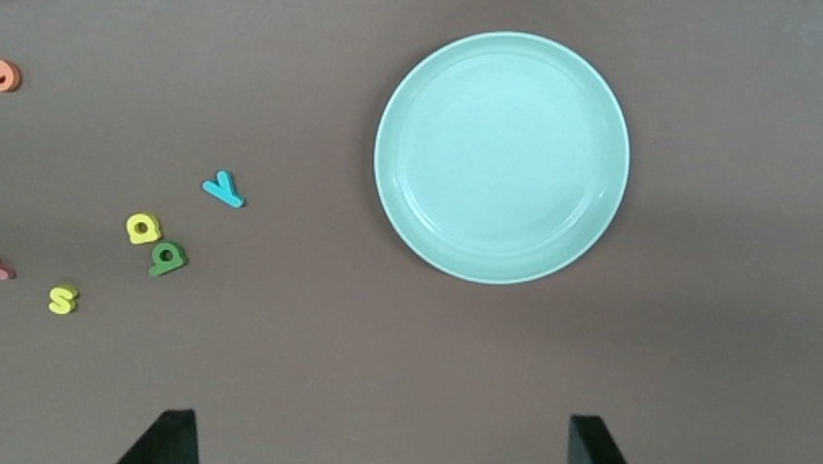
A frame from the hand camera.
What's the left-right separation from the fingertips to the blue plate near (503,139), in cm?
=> right 7.3 centimetres
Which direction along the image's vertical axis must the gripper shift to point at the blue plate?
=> up
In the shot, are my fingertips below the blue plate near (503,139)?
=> yes
